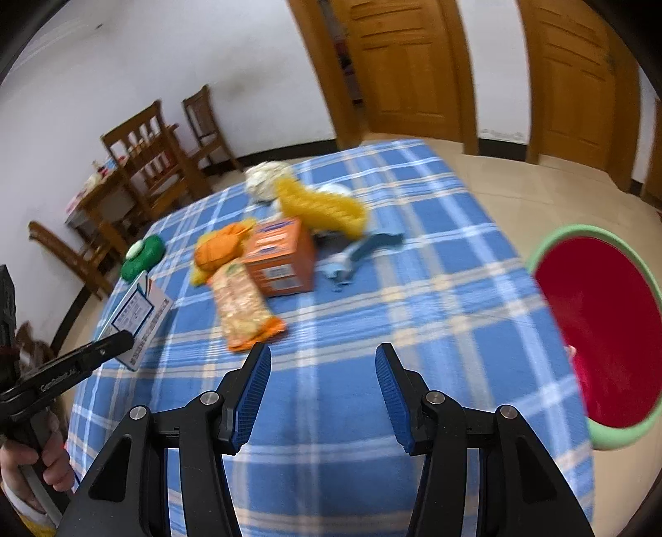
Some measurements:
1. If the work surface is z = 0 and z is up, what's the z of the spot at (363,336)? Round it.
0 cm
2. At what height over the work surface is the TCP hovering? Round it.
3 cm
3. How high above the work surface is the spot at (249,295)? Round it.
2 cm
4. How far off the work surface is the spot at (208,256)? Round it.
3 cm
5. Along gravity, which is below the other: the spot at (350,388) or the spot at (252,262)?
the spot at (350,388)
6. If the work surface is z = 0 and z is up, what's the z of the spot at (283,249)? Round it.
5 cm
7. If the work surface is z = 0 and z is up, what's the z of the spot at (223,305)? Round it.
2 cm
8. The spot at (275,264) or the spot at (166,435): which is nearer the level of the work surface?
the spot at (275,264)
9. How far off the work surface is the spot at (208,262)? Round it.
3 cm
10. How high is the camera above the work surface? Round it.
15 cm
